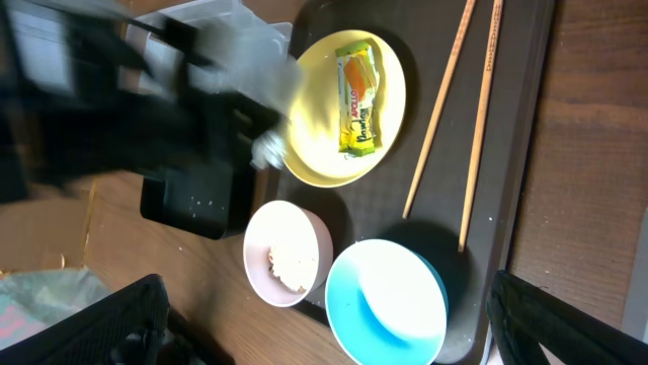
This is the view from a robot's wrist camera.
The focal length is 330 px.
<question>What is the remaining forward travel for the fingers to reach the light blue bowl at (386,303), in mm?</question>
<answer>185 mm.</answer>
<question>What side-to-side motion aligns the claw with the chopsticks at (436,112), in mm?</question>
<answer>Right by 112 mm.</answer>
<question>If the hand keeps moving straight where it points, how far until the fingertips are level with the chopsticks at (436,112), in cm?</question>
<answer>25.0 cm.</answer>
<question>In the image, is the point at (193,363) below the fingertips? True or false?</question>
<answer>True.</answer>
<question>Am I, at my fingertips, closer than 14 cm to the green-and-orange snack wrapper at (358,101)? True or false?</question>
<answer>False.</answer>
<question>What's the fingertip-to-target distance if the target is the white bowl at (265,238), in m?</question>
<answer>0.342 m.</answer>
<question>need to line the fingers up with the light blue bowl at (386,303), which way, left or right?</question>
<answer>Right.</answer>
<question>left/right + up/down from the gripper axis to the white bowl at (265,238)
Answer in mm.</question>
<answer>Left by 74 mm, down by 174 mm.</answer>
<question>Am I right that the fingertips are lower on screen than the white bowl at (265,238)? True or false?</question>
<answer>True.</answer>
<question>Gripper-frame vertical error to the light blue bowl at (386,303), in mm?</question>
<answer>Down by 186 mm.</answer>
